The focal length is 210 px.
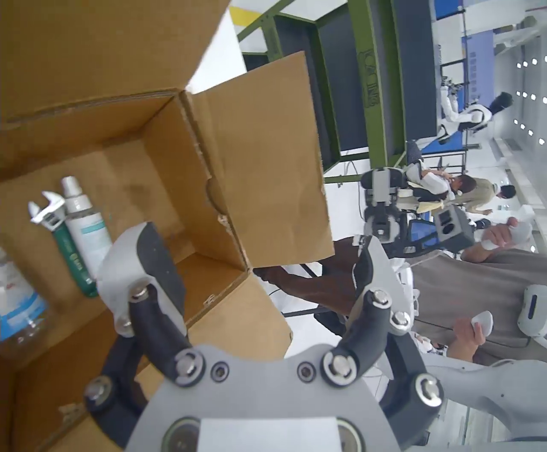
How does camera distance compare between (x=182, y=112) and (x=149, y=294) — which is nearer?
(x=149, y=294)

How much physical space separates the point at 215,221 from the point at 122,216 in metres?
0.151

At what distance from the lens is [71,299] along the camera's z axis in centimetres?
27.1

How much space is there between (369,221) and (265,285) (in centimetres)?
116.2

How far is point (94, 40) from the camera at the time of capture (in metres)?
0.105

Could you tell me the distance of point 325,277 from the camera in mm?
1052

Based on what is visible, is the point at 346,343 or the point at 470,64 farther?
the point at 470,64

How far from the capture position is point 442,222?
0.296 m

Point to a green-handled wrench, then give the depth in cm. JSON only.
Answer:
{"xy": [64, 251], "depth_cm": 25.4}

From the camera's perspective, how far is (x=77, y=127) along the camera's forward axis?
18.8 centimetres

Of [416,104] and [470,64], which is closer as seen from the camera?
[416,104]

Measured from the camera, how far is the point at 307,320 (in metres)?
1.794

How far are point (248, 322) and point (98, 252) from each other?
221mm

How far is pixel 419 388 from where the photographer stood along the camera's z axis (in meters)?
0.060

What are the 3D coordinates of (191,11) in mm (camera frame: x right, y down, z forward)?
(-48, -138, 120)

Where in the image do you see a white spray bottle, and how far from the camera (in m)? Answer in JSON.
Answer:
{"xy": [82, 227], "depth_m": 0.249}

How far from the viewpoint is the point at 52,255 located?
252mm

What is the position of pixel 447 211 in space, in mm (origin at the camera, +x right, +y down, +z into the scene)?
(277, -25, 299)

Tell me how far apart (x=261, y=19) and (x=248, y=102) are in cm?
84.4

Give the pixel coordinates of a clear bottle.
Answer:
[16,299]
